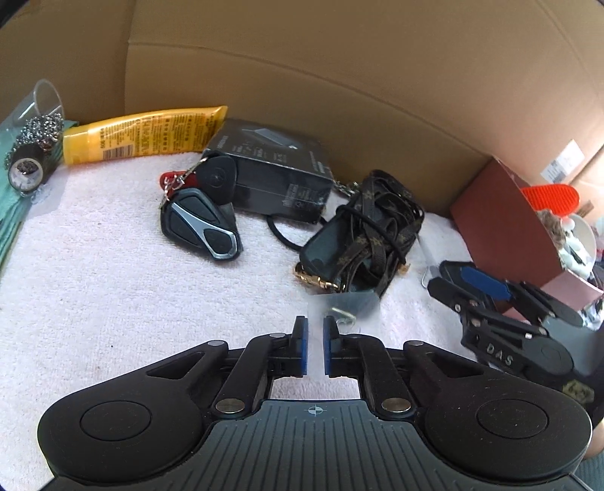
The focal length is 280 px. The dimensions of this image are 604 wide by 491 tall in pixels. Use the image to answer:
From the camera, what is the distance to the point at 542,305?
180mm

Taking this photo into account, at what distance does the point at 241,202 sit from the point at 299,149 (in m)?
0.070

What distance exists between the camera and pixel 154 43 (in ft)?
0.545

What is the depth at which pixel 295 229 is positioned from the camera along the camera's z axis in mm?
227

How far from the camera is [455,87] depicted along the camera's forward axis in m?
0.229

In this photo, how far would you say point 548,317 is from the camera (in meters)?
0.169

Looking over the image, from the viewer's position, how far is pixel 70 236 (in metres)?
0.144

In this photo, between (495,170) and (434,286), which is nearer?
(434,286)

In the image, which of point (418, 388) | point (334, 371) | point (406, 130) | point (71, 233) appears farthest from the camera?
point (406, 130)

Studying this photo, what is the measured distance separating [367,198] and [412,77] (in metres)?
0.134

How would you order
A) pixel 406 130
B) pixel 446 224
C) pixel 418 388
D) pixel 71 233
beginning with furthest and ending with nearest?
pixel 446 224 → pixel 406 130 → pixel 71 233 → pixel 418 388

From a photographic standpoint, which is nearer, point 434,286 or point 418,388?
point 418,388

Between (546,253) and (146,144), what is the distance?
40.2cm

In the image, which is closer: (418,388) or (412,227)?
(418,388)

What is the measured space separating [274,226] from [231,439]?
175 mm

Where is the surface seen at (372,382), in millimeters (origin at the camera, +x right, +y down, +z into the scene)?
(16, 35, 69)

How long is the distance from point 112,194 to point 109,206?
0.013m

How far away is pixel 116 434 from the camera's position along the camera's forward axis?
0.135ft

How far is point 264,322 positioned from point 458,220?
1.025 feet

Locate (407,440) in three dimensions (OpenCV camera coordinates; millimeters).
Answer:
(20, 40, 47)

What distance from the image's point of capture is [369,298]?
203 millimetres

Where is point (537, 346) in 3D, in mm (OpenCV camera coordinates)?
(149, 62, 133)

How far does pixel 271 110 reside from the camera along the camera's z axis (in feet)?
0.808
